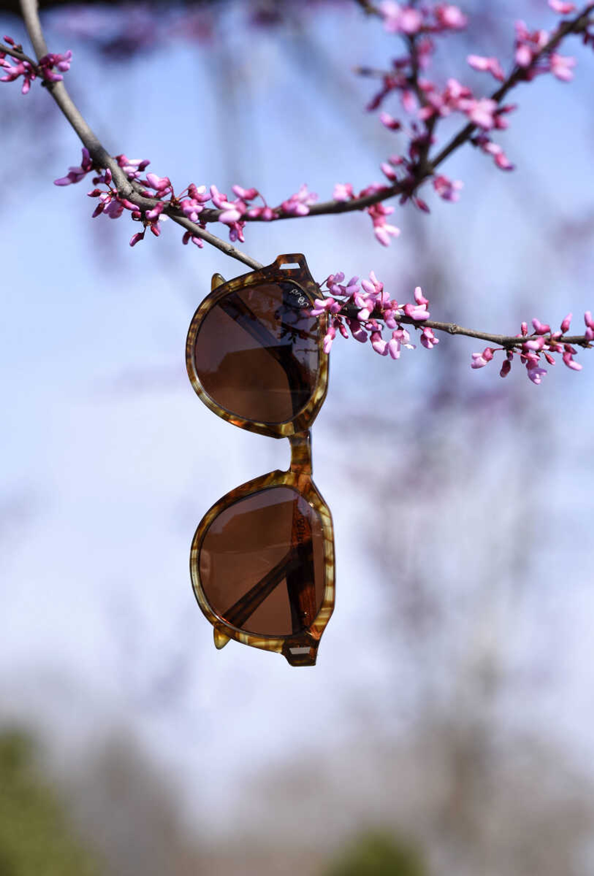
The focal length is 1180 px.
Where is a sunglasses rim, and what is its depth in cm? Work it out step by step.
Position in the image: (328, 545)
Opposite edges: (270, 471), (270, 650)
Apparent size = 650 − 471 = 179 px
Real size ≈ 6.3 cm
Depth = focal length × real size / apparent size = 1180 × 6.3 / 179 = 41.5 cm
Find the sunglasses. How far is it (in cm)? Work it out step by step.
Position in the image: (274, 507)
Opposite edges: (260, 269), (270, 647)
Apparent size = √((270 − 260)² + (647 − 269)²) = 378 px
Real size ≈ 13.3 cm
Depth = focal length × real size / apparent size = 1180 × 13.3 / 378 = 41.5 cm
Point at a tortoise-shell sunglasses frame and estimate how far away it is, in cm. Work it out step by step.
Position in the image: (291, 477)
Opposite edges: (263, 267), (291, 663)
Apparent size = √((291 − 263)² + (663 − 267)²) = 397 px
Real size ≈ 13.9 cm
Depth = focal length × real size / apparent size = 1180 × 13.9 / 397 = 41.3 cm
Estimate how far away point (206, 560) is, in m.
0.42
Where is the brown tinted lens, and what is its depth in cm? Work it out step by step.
Position in the image: (264, 562)
Opposite edges: (261, 634), (269, 489)
Apparent size = √((269 − 261)² + (634 − 489)²) = 145 px
Real size ≈ 5.1 cm
Depth = focal length × real size / apparent size = 1180 × 5.1 / 145 = 41.5 cm
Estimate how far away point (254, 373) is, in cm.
42.1
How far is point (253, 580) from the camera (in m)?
0.41
